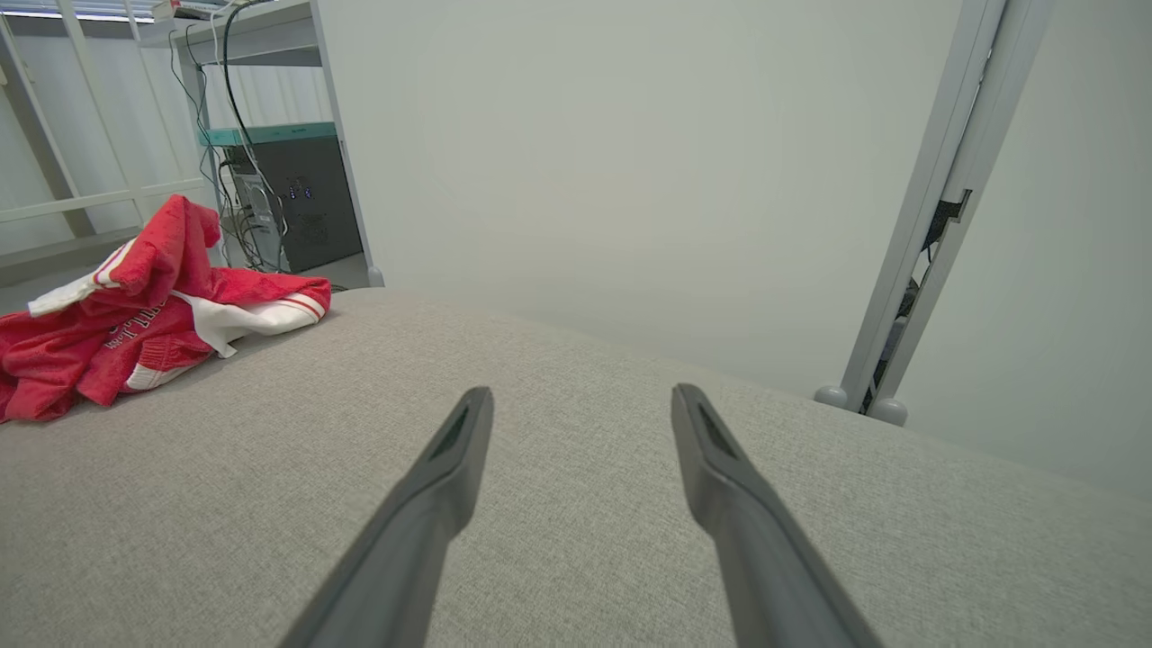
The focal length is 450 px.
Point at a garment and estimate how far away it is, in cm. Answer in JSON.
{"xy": [134, 334], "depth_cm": 33.2}
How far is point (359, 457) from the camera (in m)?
0.267
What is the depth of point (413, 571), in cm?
6.4
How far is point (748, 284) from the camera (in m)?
0.567
